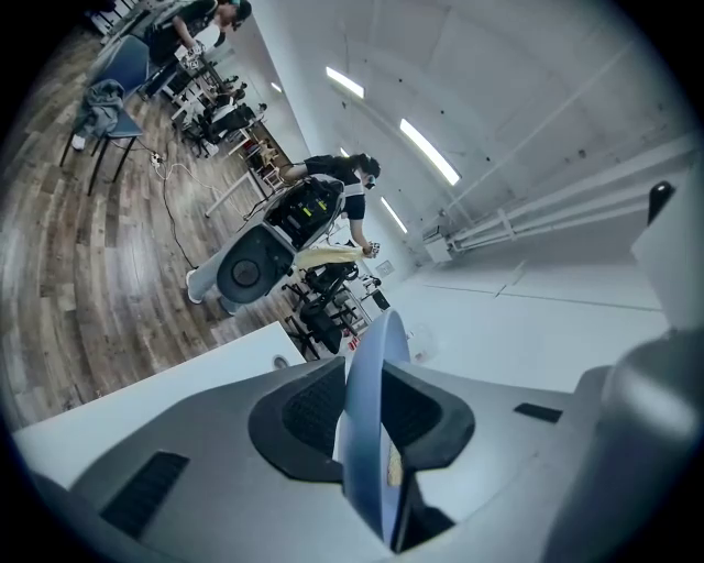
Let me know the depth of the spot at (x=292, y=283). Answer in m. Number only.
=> 2.794
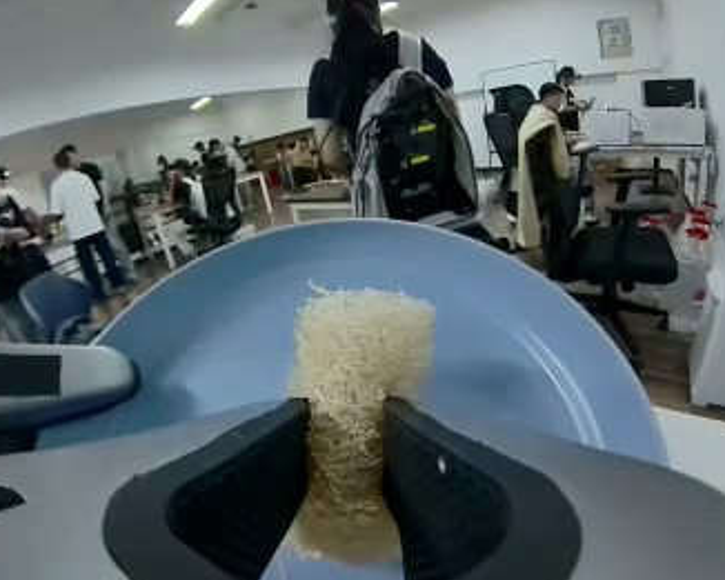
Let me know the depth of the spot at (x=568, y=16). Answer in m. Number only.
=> 3.414
